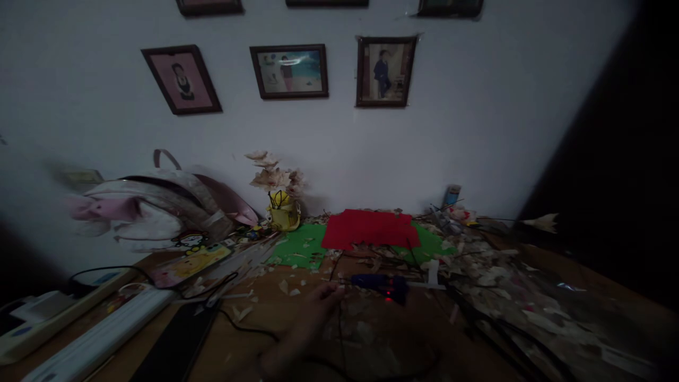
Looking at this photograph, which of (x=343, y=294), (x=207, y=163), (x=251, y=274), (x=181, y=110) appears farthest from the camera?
(x=207, y=163)

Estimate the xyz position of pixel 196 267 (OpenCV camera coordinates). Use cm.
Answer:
(-36.2, 26.5, 42.1)

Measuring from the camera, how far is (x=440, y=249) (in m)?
0.478

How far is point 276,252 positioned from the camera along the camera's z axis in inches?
19.18

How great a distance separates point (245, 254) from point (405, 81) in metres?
0.810

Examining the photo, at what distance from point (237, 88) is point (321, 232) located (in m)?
0.651

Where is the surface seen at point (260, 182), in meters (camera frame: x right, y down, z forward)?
(-0.169, -0.019, 0.359)

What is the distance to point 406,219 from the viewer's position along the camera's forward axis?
1.970 ft

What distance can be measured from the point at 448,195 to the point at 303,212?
575 mm

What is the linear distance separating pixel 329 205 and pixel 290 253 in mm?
281

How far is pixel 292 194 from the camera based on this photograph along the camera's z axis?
0.486 metres

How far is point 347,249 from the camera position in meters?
0.495

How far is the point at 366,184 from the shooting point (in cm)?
63.8

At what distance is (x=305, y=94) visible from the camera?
0.496 m

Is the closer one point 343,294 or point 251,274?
point 343,294

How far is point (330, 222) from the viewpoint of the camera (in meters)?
0.577

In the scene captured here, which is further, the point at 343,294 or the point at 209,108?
the point at 209,108

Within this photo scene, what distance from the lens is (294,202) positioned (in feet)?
2.005

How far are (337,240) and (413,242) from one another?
0.232m

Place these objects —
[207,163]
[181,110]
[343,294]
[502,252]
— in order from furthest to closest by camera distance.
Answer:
[207,163] > [181,110] > [502,252] > [343,294]

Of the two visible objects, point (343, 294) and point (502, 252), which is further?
point (502, 252)

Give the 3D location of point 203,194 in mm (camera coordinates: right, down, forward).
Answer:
(-416, 24, 509)

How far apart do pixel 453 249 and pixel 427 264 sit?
0.431 feet
